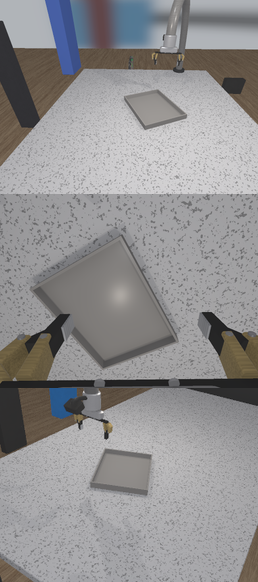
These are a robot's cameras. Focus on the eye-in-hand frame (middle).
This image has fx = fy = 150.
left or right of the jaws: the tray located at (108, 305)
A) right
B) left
B

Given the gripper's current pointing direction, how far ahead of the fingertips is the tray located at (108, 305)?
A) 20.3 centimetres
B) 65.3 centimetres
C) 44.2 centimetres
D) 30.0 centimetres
A

